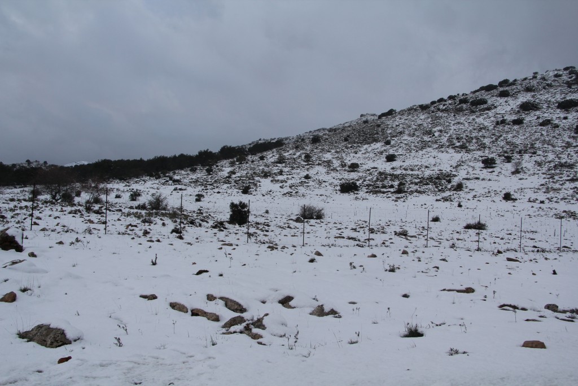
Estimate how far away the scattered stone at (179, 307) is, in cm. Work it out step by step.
Endpoints: (169, 303), (188, 310)
True size ~ 41.4 cm
Size in the image = sqrt((188 - 169)**2 + (310 - 303)**2) = 20 px
Focal length ~ 300 px
Distance = focal length * true size / size in the image = 300 * 41.4 / 20 = 621.0 cm
